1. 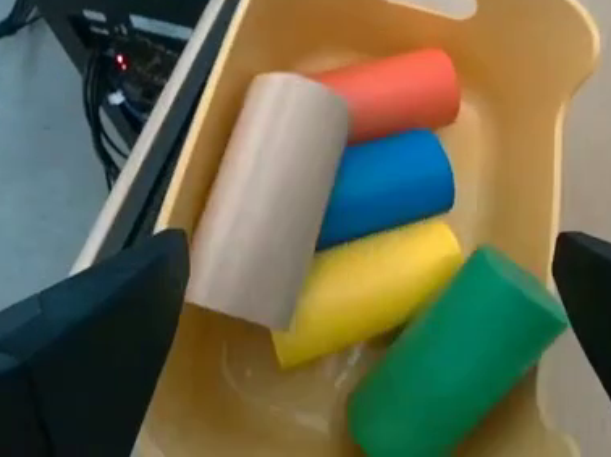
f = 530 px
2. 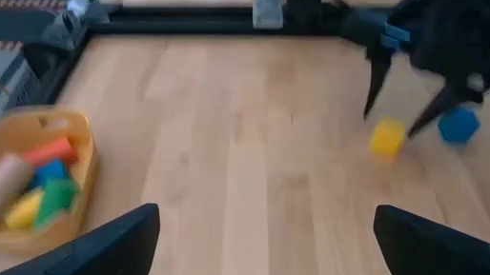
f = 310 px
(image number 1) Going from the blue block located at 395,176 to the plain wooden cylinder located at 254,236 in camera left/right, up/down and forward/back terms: 36 millimeters left, 13 millimeters down and 39 millimeters back.
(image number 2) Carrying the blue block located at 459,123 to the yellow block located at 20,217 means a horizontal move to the left in the frame.
